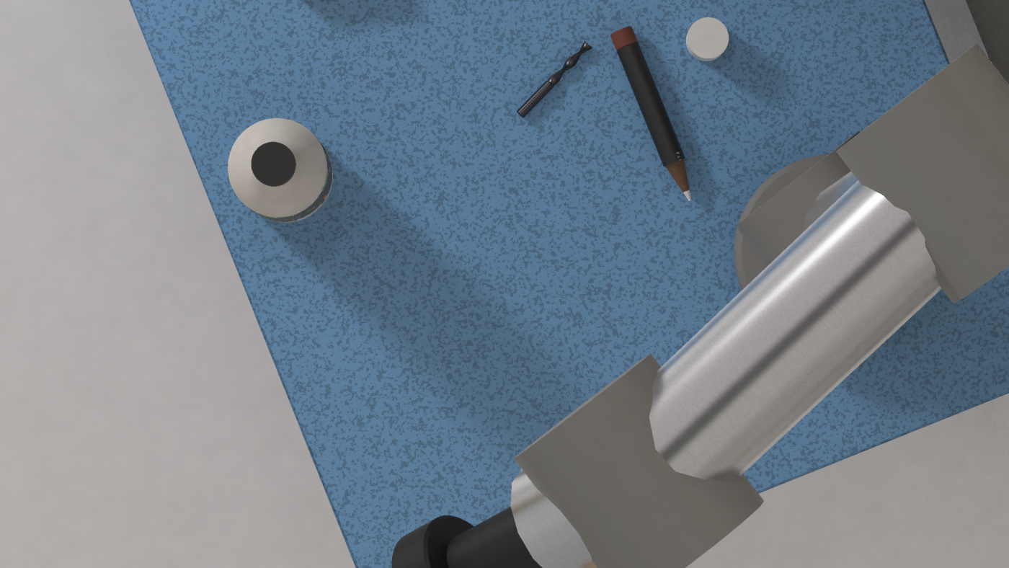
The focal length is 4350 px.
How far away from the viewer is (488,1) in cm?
311.8

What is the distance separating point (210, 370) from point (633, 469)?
56.06 inches

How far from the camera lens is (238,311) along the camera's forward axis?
3.990m

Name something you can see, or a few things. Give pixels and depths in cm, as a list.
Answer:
- bottle [280, 170]: 295.0 cm
- cylinder [707, 39]: 309.1 cm

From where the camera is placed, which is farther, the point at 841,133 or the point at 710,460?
the point at 841,133

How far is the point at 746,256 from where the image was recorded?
10.100 ft

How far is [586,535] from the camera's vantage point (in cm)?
263.4

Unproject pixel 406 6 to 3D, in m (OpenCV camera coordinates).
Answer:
(-0.071, -0.199, 3.118)

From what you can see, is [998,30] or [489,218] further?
[998,30]

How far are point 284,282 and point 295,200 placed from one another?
13.9cm

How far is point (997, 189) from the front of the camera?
2.526 m

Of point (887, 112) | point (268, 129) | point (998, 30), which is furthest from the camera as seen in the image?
point (998, 30)

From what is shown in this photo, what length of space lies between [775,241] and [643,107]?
23.5 centimetres

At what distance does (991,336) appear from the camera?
3.112 m

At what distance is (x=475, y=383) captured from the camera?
3112 millimetres

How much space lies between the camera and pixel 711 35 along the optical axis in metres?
3.091

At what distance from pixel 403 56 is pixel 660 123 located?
7.52 inches

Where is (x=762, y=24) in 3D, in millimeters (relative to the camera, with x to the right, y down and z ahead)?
(185, -186, 3117)
